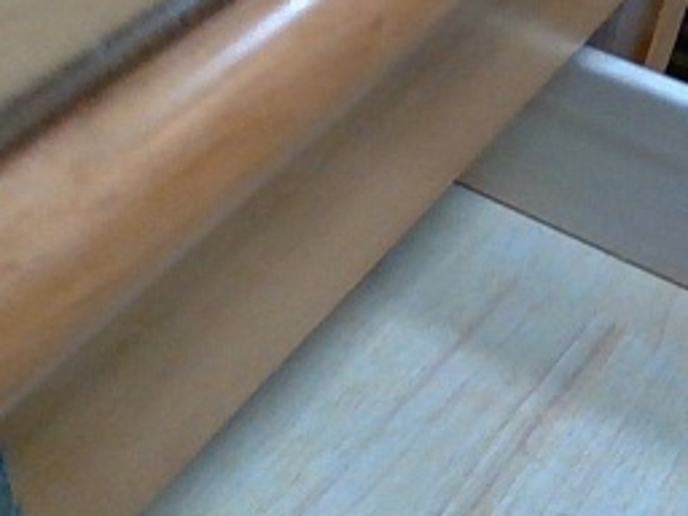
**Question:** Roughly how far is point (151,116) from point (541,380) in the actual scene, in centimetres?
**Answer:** 25.1

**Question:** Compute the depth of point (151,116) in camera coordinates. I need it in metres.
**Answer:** 0.103

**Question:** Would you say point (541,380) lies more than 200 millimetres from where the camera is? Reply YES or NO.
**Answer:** YES

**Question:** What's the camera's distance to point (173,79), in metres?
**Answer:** 0.106

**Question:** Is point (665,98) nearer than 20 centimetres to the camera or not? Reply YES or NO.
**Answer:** NO

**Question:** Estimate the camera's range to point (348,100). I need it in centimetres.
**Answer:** 12.9

